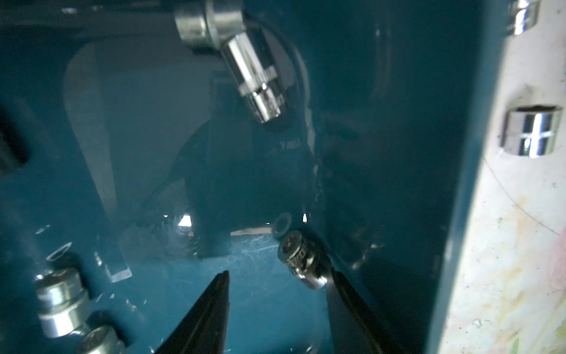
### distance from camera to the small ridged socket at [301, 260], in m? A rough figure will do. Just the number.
0.11

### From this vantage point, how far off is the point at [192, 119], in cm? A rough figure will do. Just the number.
9

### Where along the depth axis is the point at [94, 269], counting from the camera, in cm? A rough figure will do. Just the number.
10

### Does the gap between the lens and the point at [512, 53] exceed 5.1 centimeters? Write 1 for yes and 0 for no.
1

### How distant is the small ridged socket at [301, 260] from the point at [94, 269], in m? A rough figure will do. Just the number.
0.10

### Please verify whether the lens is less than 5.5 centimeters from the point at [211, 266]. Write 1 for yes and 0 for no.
0

